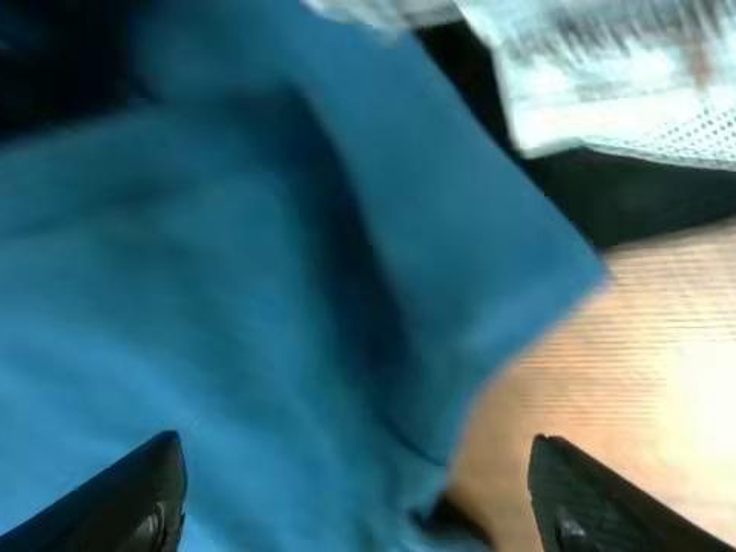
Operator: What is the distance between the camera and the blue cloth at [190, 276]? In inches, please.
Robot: 6.0
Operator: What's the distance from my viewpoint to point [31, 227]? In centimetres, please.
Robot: 15.6
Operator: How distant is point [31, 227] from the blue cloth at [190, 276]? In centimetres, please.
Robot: 5.4
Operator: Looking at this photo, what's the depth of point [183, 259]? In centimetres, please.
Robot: 15.1
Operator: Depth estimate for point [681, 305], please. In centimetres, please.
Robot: 13.1
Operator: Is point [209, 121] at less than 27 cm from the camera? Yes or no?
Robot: Yes
